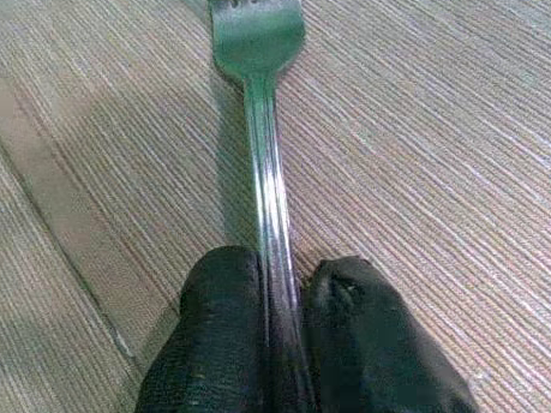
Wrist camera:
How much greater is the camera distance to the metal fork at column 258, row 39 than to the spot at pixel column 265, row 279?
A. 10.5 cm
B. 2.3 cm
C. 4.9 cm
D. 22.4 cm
B
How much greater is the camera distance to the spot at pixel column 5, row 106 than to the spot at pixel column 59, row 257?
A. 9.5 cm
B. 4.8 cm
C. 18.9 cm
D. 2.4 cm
D
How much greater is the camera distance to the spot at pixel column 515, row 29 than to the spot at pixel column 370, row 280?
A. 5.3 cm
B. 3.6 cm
B
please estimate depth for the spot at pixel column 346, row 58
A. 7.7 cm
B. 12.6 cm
B
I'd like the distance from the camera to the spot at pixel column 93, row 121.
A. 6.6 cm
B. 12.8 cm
B
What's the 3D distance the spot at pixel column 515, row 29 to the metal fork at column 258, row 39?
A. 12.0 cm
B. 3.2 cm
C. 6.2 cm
C
